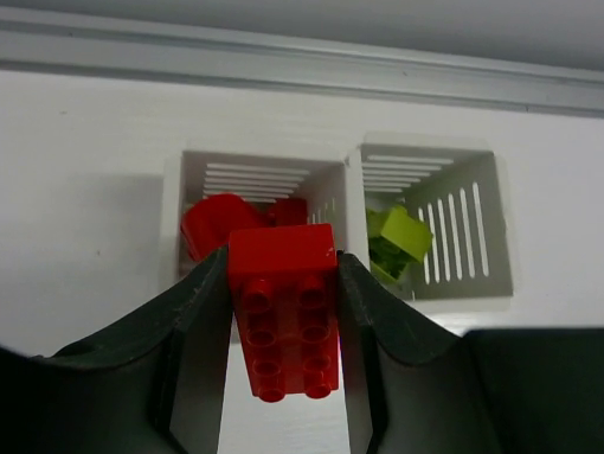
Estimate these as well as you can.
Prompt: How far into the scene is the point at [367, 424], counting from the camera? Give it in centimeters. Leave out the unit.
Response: 8.0

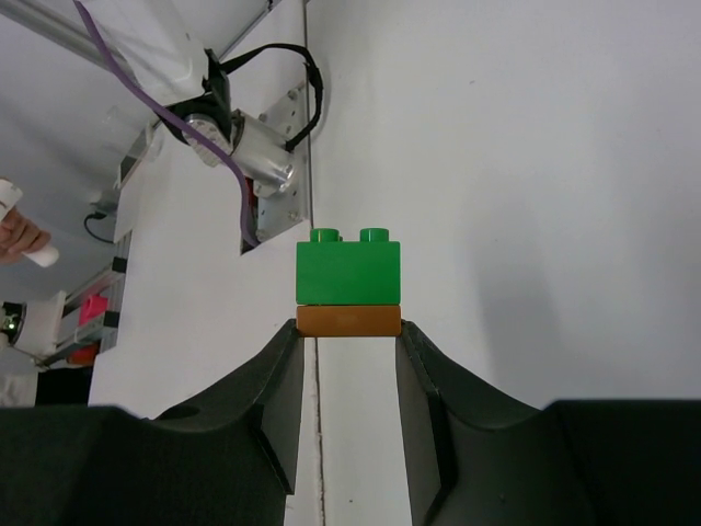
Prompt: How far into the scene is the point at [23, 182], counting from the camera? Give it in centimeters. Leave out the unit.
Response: 110.4

